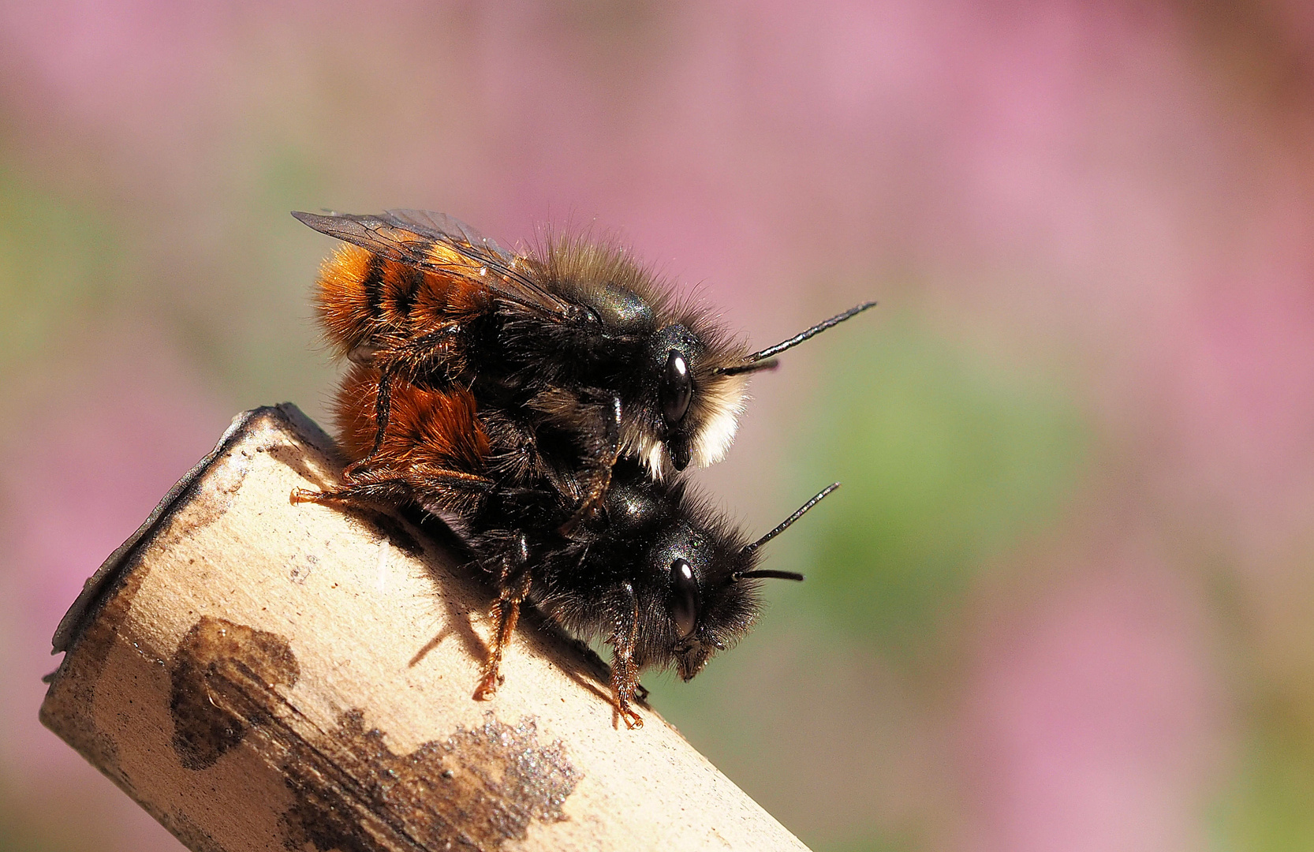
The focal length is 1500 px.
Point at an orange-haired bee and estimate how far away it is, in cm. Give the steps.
Pixel: (538, 349)
Edge pixels: (321, 274), (735, 416)
Span in pixels = √((735 - 321)² + (416 - 274)²) = 438 px
Physical span ≈ 1.1 cm
Distance from the camera = focal length · physical span / span in pixels = 1500 · 1.1 / 438 = 3.8 cm
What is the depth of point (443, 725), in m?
0.029
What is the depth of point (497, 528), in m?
0.036
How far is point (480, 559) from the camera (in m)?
0.036
